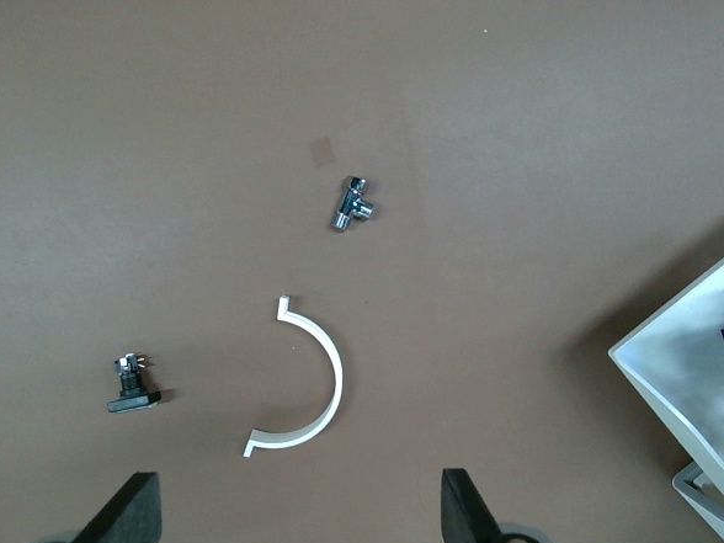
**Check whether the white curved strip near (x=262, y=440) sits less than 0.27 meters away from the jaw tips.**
no

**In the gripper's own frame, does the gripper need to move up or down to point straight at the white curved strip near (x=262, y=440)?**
down

